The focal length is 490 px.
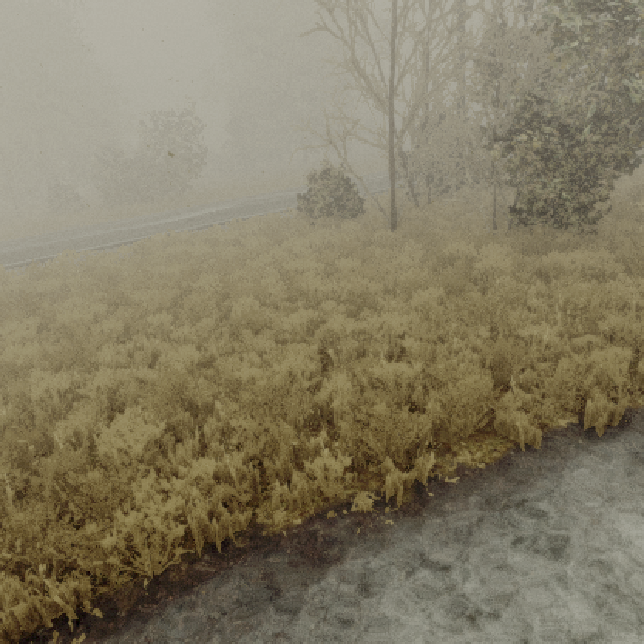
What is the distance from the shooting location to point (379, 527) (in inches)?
177

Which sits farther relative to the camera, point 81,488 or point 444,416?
point 444,416

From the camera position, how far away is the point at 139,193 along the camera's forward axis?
31.1m

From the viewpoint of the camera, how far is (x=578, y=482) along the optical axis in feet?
16.0

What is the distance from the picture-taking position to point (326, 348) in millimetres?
7711

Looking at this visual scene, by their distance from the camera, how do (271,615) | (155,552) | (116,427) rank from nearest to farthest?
(271,615), (155,552), (116,427)

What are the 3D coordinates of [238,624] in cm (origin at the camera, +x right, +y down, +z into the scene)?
(-63, 223, 378)

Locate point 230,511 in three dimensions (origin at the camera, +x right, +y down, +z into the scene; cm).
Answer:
(-88, 179, 478)

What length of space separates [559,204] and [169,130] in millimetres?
23505

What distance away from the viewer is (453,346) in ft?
23.1

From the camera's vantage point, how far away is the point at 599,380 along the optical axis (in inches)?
228

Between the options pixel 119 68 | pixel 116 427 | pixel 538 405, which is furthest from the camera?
pixel 119 68

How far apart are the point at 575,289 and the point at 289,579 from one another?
5.97 metres

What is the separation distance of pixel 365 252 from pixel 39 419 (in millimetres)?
7618

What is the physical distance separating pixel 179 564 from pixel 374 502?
1809mm

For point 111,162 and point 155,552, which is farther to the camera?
point 111,162

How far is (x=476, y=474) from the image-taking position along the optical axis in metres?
5.01

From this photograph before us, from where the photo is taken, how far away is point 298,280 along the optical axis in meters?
9.64

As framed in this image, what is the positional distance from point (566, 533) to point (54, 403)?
20.1ft

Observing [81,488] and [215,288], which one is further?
[215,288]

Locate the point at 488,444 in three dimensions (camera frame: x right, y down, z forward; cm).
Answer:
(172, 125, 540)

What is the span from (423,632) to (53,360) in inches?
256

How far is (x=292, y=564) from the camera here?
422 centimetres
